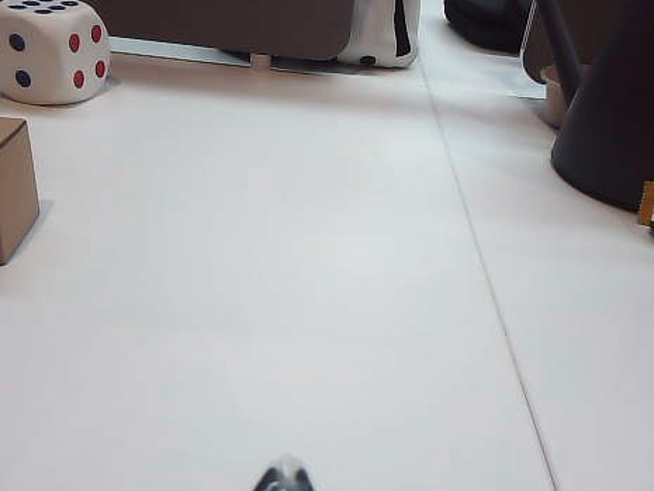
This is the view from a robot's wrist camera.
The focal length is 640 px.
For the large die seen at <45, 48> versus point <505, 439>, the deeper object is the large die seen at <45, 48>.
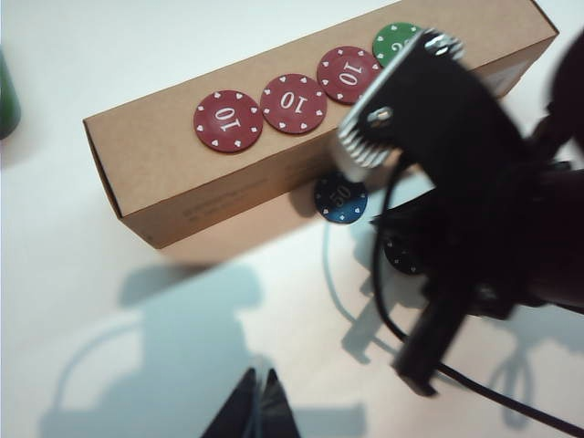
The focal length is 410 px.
For point <440, 237> versus point <359, 334>, the deeper object is point <359, 334>.
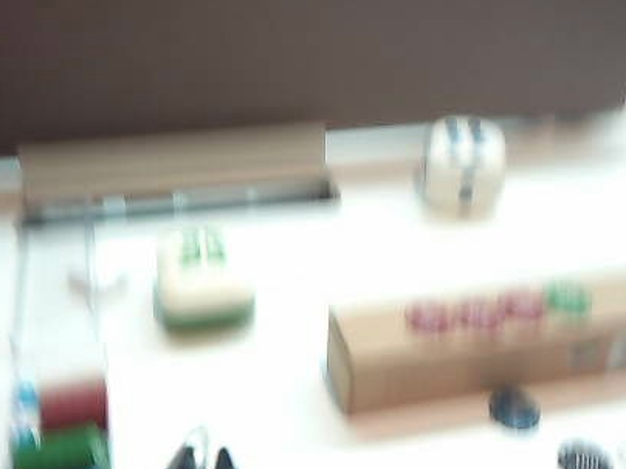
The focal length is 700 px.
For point <161, 186> versus the rectangular box seen at <513, 333>, the deeper object is point <161, 186>.
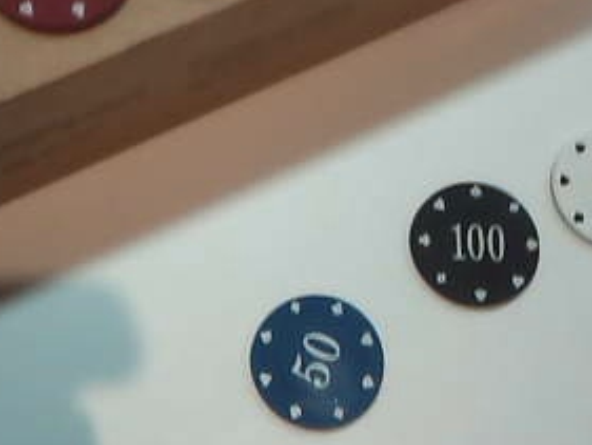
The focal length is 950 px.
For point <131, 26> versus the chip seen at <314, 357>, the deeper object is the chip seen at <314, 357>.
